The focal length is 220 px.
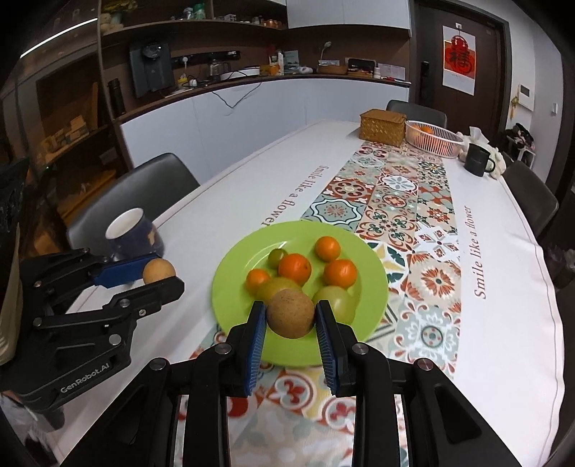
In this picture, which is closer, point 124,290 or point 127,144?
point 124,290

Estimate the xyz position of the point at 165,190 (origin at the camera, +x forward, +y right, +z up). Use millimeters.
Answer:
(482, -315, 143)

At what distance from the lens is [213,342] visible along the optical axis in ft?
0.76

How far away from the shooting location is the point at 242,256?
1.008 feet

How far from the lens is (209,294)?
0.28 metres

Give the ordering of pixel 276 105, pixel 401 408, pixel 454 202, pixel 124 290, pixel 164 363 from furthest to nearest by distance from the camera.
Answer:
pixel 276 105 → pixel 454 202 → pixel 124 290 → pixel 401 408 → pixel 164 363

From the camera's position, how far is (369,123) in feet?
2.16

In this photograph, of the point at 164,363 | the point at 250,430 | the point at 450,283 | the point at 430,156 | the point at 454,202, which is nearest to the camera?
the point at 164,363

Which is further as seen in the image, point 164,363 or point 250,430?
point 250,430

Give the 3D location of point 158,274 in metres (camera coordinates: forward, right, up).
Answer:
(0.136, -0.093, -0.019)

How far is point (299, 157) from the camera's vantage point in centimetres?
60.0

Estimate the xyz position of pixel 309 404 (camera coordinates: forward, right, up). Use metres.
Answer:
(0.178, 0.019, -0.154)

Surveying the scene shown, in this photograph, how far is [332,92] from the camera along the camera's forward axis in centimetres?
149.0

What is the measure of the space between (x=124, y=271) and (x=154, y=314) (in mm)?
165

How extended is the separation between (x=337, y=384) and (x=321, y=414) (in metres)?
0.15

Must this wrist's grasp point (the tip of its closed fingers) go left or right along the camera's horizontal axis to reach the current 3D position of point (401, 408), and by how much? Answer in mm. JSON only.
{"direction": "right", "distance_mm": 90}

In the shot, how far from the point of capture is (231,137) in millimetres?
1135

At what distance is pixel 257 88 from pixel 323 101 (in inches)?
27.94

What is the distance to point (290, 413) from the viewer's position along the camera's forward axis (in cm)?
17.2

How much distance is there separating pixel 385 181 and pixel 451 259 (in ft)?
0.83

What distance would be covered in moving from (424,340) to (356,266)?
0.431 feet

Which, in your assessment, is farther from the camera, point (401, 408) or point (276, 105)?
point (276, 105)

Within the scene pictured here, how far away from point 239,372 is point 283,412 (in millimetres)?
155

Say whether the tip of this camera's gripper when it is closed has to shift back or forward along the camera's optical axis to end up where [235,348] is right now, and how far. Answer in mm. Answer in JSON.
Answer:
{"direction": "back", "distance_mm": 49}

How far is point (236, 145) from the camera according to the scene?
1.18m

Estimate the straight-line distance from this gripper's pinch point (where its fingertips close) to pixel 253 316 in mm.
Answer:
32

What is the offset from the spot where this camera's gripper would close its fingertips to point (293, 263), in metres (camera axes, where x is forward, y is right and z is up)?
(0.130, 0.002, 0.018)
